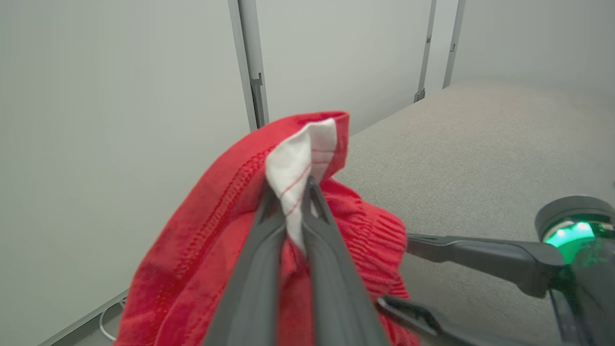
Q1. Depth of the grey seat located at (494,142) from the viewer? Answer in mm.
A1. Looks like 567 mm.

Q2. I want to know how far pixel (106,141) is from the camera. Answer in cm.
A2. I'd estimate 50.7 cm.

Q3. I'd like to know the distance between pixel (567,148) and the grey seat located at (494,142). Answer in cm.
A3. They're about 14.4 cm apart.

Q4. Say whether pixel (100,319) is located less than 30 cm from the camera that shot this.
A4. No.

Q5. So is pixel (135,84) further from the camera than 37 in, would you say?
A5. No.

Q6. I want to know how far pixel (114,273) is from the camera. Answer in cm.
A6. Its depth is about 60.7 cm.

